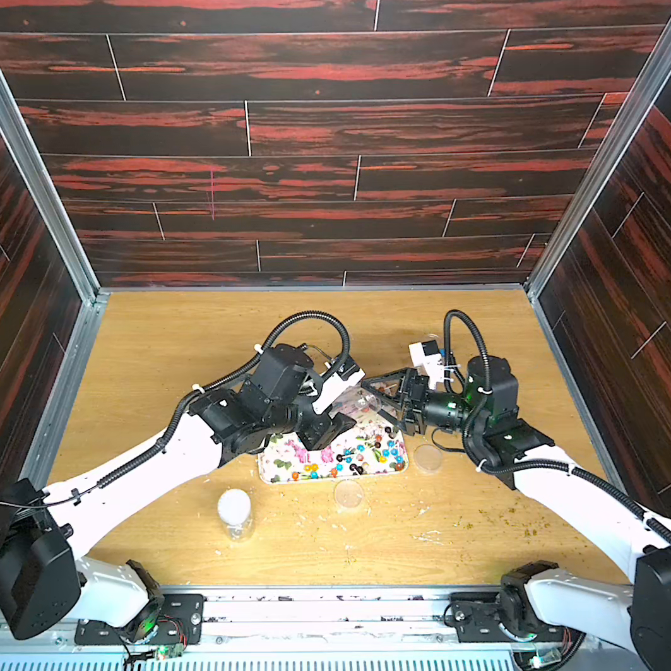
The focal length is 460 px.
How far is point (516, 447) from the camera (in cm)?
60.5
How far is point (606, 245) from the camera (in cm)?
97.1
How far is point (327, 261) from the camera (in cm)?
117.3
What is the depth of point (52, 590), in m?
0.431
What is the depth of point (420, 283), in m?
1.240
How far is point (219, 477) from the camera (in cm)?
90.4
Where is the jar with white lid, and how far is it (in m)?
(234, 505), 0.762 m
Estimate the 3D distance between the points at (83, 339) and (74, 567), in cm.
81.4
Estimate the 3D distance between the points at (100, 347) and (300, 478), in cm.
58.3
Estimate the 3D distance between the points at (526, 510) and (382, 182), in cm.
71.1
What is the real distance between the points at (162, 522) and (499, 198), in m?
0.979
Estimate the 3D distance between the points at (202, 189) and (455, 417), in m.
0.693
